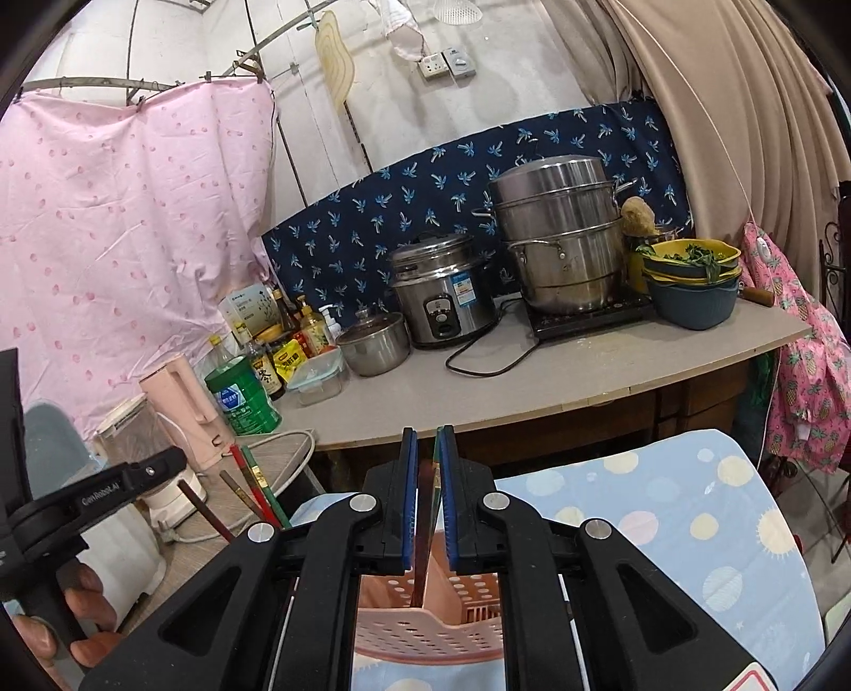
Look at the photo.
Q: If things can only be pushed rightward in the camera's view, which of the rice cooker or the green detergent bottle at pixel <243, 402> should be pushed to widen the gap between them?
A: The rice cooker
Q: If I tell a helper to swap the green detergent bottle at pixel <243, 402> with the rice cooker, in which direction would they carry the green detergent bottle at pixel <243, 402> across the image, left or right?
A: Right
